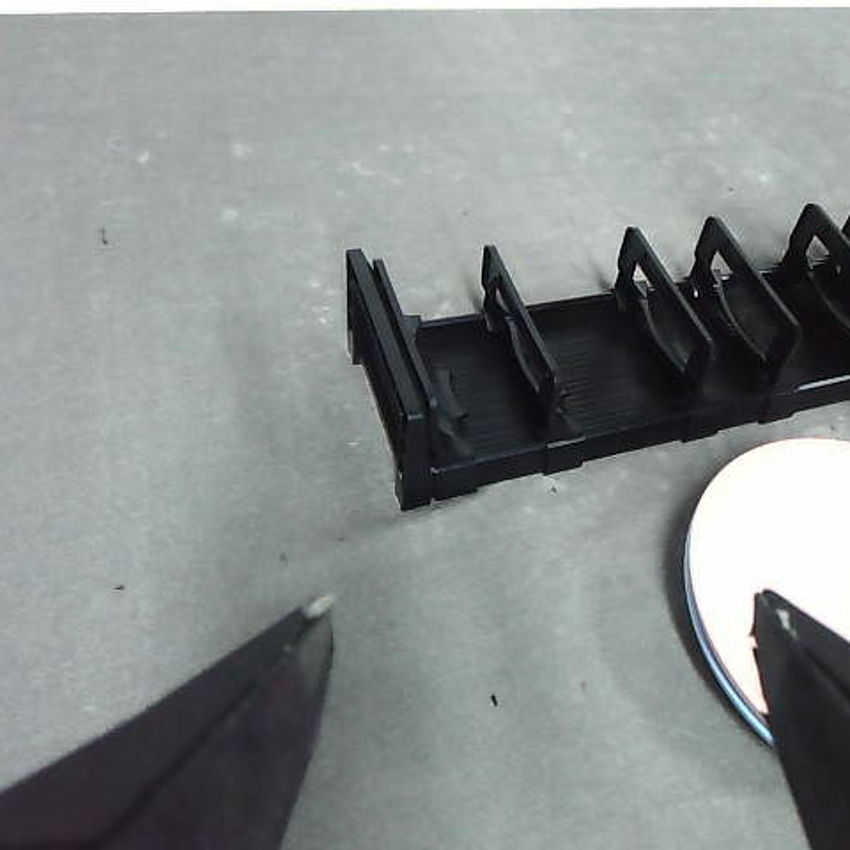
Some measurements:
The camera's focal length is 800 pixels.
hmm, the rack at (x=509, y=390)... left of my hand or right? Answer: left
Tell me the gap between the fingertips and the pink plate at (x=833, y=523). (in centimetres) Answer: 37.3
What forward advance puts the fingertips level with the rack at (x=509, y=390) (centimetres)? Answer: 34.9
